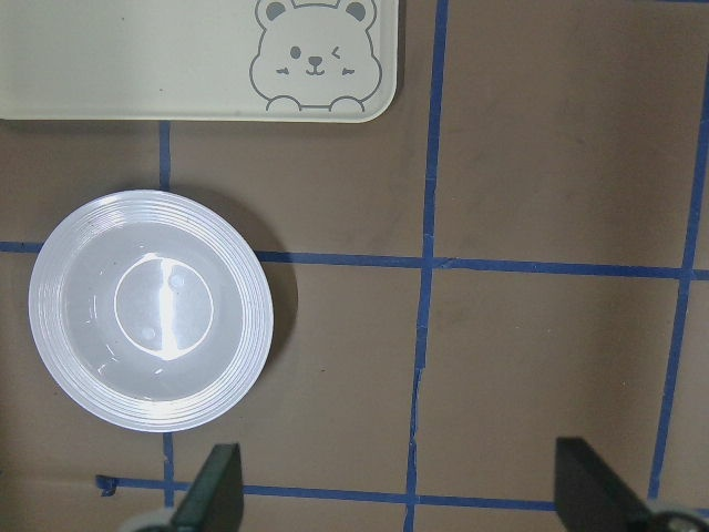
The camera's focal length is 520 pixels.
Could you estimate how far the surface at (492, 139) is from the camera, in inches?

18.1

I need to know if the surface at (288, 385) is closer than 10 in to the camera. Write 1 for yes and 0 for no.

0

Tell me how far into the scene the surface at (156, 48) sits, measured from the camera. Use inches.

17.9

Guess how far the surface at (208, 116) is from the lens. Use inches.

18.2

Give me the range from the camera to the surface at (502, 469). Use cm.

50.9

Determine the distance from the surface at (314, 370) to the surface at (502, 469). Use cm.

21.1

